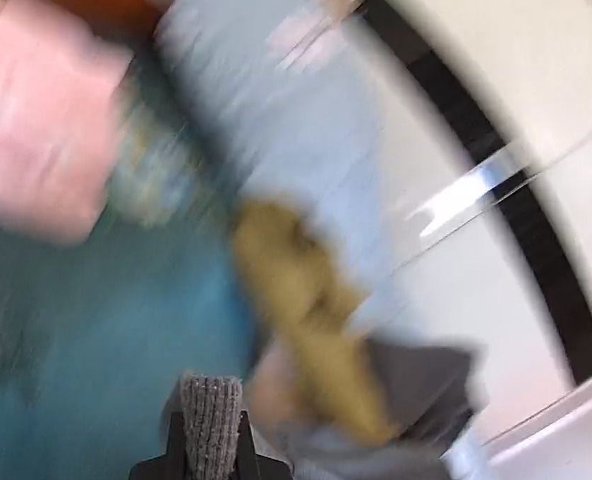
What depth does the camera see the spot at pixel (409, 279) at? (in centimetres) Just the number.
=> 188.0
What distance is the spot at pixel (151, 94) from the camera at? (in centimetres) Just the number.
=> 65.4
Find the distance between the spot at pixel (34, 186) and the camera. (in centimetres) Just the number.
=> 28.0
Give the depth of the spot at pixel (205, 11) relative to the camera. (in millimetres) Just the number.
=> 749
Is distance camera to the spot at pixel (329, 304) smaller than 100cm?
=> yes
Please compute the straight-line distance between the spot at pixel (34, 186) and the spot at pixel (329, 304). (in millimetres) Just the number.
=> 388
